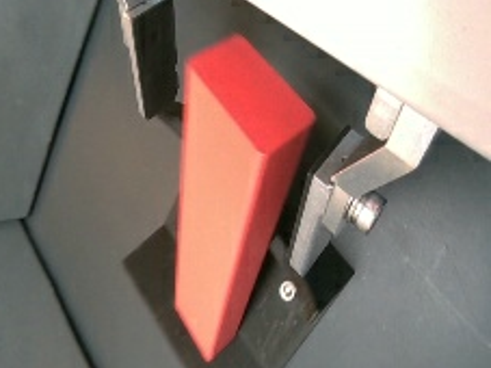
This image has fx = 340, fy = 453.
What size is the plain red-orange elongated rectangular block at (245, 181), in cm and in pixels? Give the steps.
Real size ≈ 12.8 cm
Edges: (238, 325), (252, 48)
Size in pixels = √((252 - 238)² + (325 - 48)²) = 277 px
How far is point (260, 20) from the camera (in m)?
0.22
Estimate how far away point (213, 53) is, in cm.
12.0
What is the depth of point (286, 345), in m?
0.22
